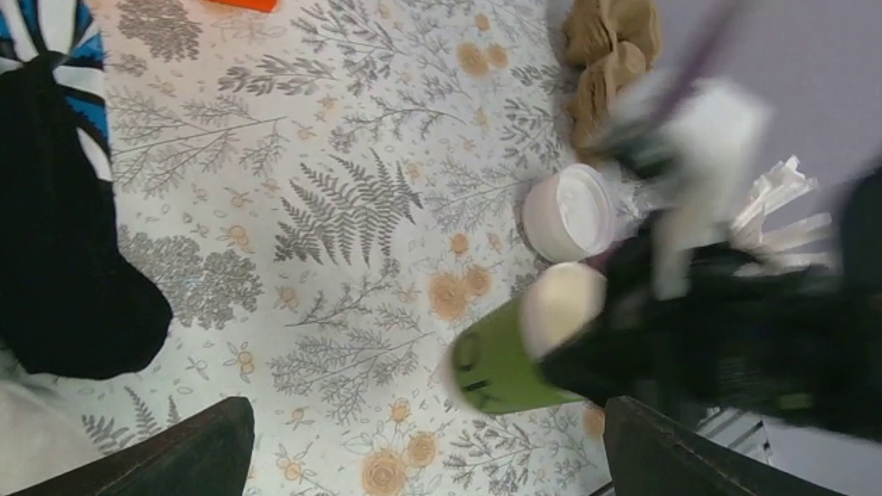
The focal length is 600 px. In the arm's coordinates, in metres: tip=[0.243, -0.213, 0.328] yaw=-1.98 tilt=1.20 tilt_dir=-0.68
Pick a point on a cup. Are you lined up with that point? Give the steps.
Cup: at (496, 350)
Going straight down, the gripper lands at: (165, 447)
Error right in the image ≈ 0.158 m
Error up in the image ≈ 0.059 m
Image right, in the arm's axes = (cos(yaw), sin(yaw)) = (cos(-1.98), sin(-1.98)) = (-0.398, -0.917)
Image up, in the arm's axes = (-sin(yaw), cos(yaw)) = (0.917, -0.398)
Move = error right × image right + error up × image up = 0.158 × (-0.398, -0.917) + 0.059 × (0.917, -0.398) = (-0.009, -0.168) m
New position = tip + move = (0.243, -0.213) + (-0.009, -0.168) = (0.234, -0.381) m
Distance to move = √((-0.009)² + (-0.168)²) = 0.168 m
Lined up (within 0.02 m)? 0.168 ≥ 0.02, so no
